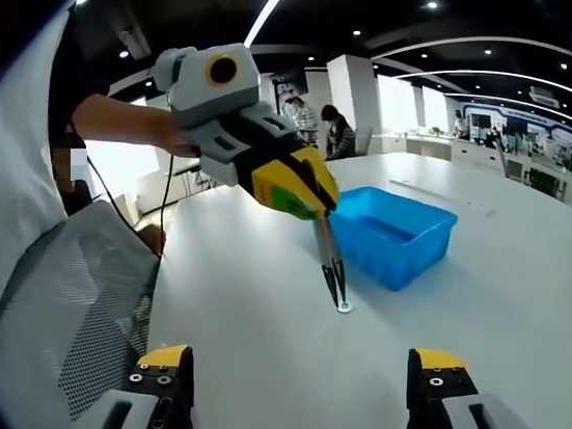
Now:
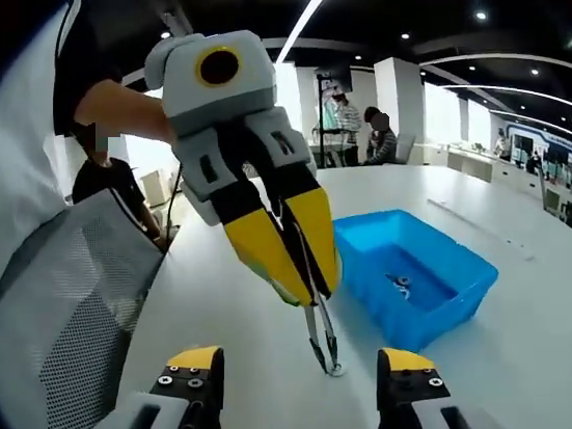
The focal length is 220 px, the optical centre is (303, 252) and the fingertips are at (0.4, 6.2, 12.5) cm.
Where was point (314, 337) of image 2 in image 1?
[326, 261]
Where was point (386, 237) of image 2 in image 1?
[359, 211]
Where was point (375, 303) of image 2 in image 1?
[362, 253]
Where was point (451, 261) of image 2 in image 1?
[417, 217]
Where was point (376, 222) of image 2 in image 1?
[349, 199]
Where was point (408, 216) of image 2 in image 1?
[376, 190]
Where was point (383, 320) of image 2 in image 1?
[371, 263]
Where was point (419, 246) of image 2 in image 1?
[389, 213]
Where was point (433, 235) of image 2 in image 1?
[399, 201]
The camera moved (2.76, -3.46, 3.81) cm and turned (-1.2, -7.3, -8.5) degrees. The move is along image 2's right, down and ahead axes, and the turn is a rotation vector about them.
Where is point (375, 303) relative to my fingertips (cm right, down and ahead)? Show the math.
In image 1: (362, 253)
Lens distortion: too large to triangulate
Depth ≈ 17.8 cm
Right of the camera ≈ 6.2 cm
Down from the camera ≈ 4.4 cm
From the fingertips = (right, down, depth) - fingertips = (6.2, 4.4, 17.8) - (0.4, 6.2, 12.5) = (5.8, -1.8, 5.3) cm
Would closing now pinch that exact spot? no
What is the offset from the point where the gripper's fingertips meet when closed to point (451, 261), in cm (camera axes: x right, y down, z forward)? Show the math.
In image 1: (417, 217)
Lens distortion: too large to triangulate
Depth ≈ 20.2 cm
Right of the camera ≈ 16.3 cm
Down from the camera ≈ 1.0 cm
From the fingertips = (right, down, depth) - fingertips = (16.3, 1.0, 20.2) - (0.4, 6.2, 12.5) = (15.9, -5.2, 7.7) cm
Would closing now pinch that exact spot? no
